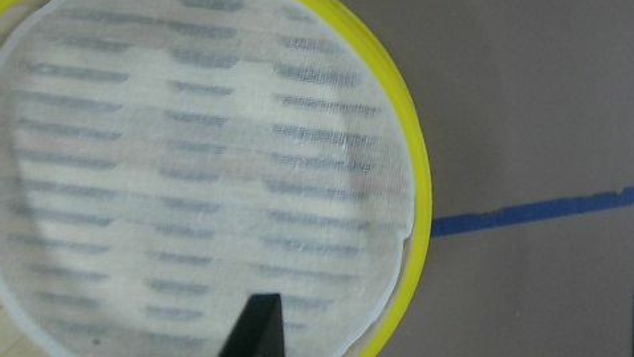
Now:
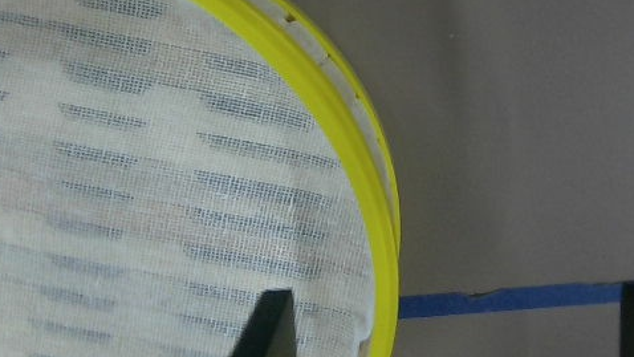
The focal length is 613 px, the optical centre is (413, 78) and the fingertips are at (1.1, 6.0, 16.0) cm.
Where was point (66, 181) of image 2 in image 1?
[175, 139]
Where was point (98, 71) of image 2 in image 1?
[197, 53]
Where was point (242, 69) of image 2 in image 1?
[303, 44]
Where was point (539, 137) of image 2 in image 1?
[524, 86]
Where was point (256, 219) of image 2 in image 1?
[319, 158]
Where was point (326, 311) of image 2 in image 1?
[375, 225]
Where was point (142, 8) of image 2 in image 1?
[229, 4]
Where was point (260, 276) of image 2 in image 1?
[324, 202]
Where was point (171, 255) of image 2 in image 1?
[256, 190]
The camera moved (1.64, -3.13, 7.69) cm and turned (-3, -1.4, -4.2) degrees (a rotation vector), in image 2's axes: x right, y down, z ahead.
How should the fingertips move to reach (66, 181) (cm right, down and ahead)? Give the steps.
Same point in image 1: (175, 139)
Lens distortion: small
With the camera's turn undone = (175, 139) rotated by (3, 1.4, 4.2) degrees = (190, 90)
Parallax in x = 190 - 66 = 124 px
Pixels from centre = 190 - 413 = -223 px
Depth = (focal length * move right - pixels from centre * move ahead) / parallax = (613 * 1.64 - (-223) * 7.69) / 124 = (1005.32 - (-1714.87)) / 124 = 2720.19 / 124 = 21.9 cm
Right of the camera = (x - centre x) * depth / focal length = (66 - 413) * 21.9 / 613 = -12.4 cm
Down from the camera = (y - centre y) * depth / focal length = (181 - 78) * 21.9 / 613 = 3.7 cm
From the fingertips = (right, down, depth) - fingertips = (-12.4, 3.7, 21.9) - (1.1, 6.0, 16.0) = (-13.5, -2.3, 5.9) cm
Would the fingertips close on that exact spot? no
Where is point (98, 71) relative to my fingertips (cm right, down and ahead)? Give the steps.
Same point in image 1: (197, 53)
Lens distortion: small
With the camera's turn undone = (197, 53) rotated by (3, 1.4, 4.2) degrees = (216, 6)
Parallax in x = 216 - 98 = 118 px
Pixels from centre = 216 - 413 = -197 px
Depth = (focal length * move right - pixels from centre * move ahead) / parallax = (613 * 1.64 - (-197) * 7.69) / 118 = (1005.32 - (-1514.93)) / 118 = 2520.25 / 118 = 21.4 cm
Right of the camera = (x - centre x) * depth / focal length = (98 - 413) * 21.4 / 613 = -11.0 cm
Down from the camera = (y - centre y) * depth / focal length = (71 - 78) * 21.4 / 613 = -0.2 cm
From the fingertips = (right, down, depth) - fingertips = (-11.0, -0.2, 21.4) - (1.1, 6.0, 16.0) = (-12.1, -6.2, 5.4) cm
Would the fingertips close on that exact spot? no
